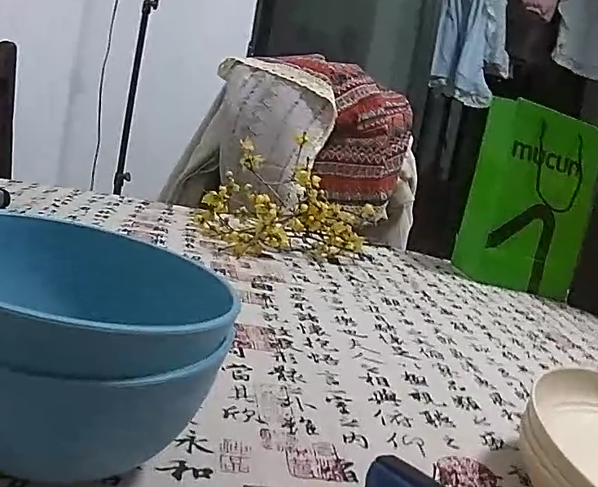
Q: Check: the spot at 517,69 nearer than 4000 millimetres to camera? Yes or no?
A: Yes.
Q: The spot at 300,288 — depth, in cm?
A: ~61.9 centimetres.
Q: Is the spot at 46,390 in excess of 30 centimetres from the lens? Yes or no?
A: No.
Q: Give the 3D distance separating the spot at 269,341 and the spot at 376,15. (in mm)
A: ~2091 millimetres.
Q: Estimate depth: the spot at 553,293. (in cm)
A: ~90.6 centimetres.
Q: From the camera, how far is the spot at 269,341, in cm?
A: ~45.9 centimetres.
